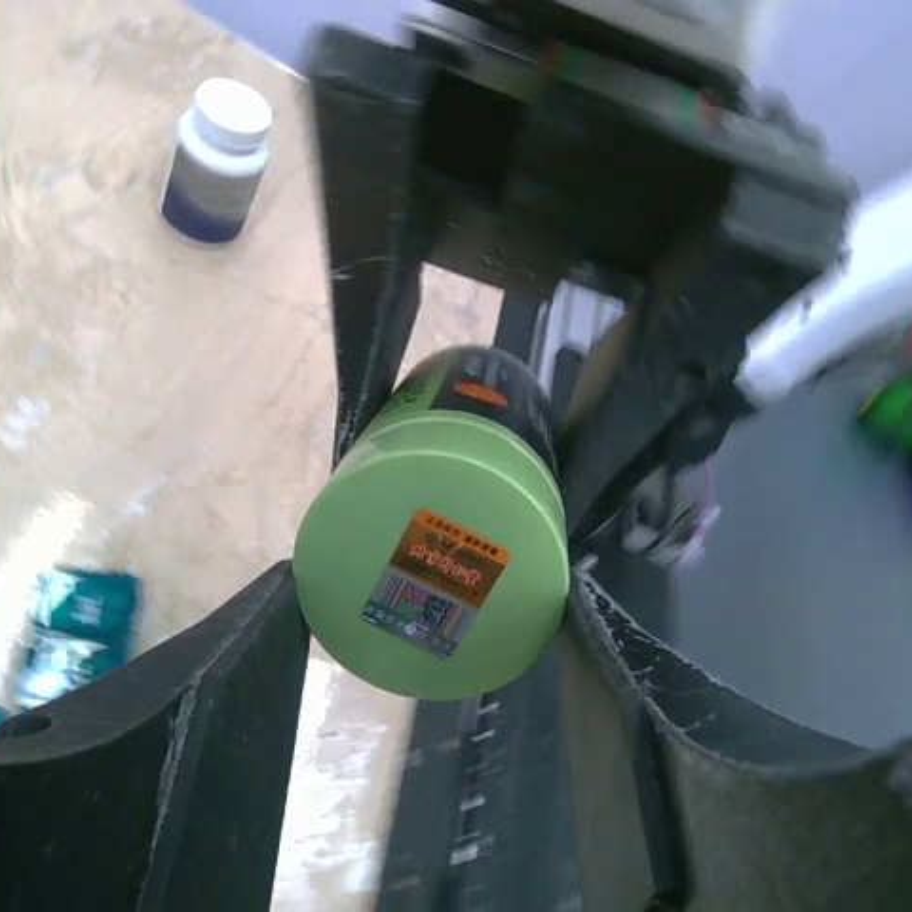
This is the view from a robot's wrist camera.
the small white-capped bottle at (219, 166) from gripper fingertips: 33.8 cm.
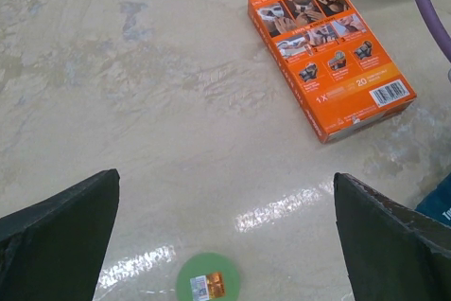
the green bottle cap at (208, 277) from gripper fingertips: 17.7 cm.
